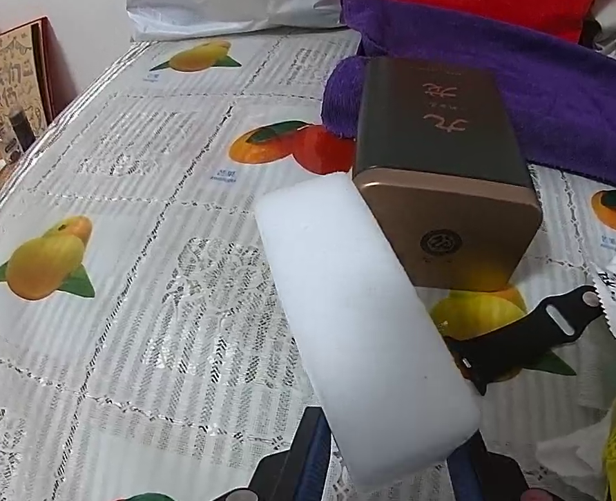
Work out how far the purple towel near (574,109) is from the camera's viewpoint. Report lengths in centimetres. Just the number. -> 31.8
From where this photo was taken, how far away is the bronze box near (443,171) (centimetres)? Just the number. -> 16.3
Which one's nearer, the table near (70,358) or the spot at pixel (152,244)? -> table near (70,358)
